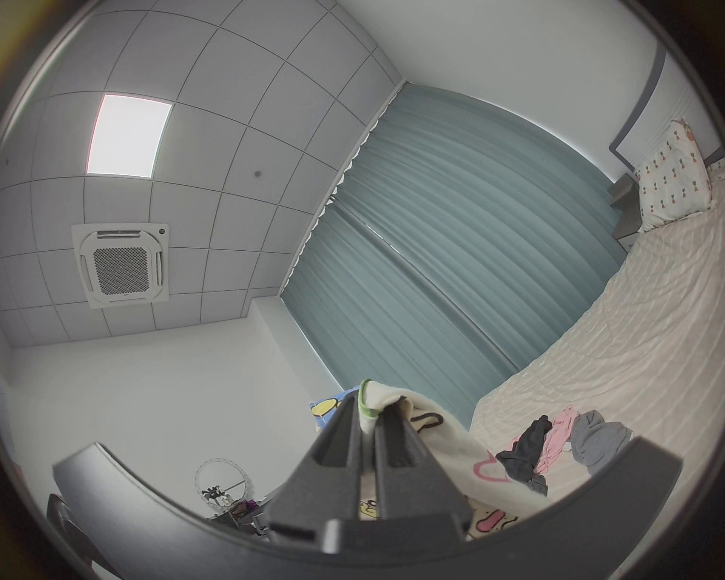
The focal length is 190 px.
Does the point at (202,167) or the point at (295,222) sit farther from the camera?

The point at (295,222) sits farther back.

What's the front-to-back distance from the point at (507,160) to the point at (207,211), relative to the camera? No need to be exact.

0.2 metres farther.

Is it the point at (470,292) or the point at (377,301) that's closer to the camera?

Should be the point at (470,292).

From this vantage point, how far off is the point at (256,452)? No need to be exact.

Roughly 1.5 metres.

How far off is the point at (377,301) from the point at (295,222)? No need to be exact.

About 1.3 metres.

